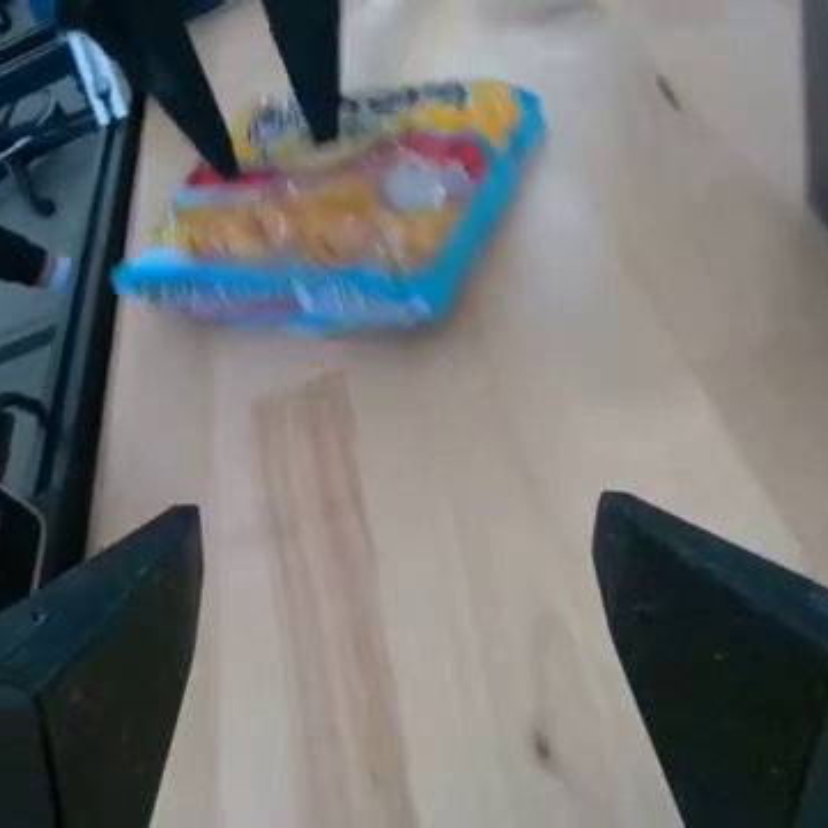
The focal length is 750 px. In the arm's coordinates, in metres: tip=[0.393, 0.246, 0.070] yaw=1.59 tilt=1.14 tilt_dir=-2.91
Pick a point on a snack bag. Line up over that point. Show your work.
Snack bag: at (327, 244)
Spot straight below the gripper: (514, 717)
Error right in the picture ≈ -0.029 m
Error up in the picture ≈ 0.145 m
Picture right, in the arm's axes = (cos(yaw), sin(yaw)) = (cos(1.59), sin(1.59)) = (-0.019, 1.000)
Picture up, in the arm's axes = (-sin(yaw), cos(yaw)) = (-1.000, -0.019)
Move = error right × picture right + error up × picture up = -0.029 × (-0.019, 1.000) + 0.145 × (-1.000, -0.019) = (-0.144, -0.032) m
New position = tip + move = (0.393, 0.246) + (-0.144, -0.032) = (0.249, 0.214) m
Distance to move = √((-0.144)² + (-0.032)²) = 0.148 m
Lined up to begin with (within 0.02 m)? 0.148 ≥ 0.02, so no
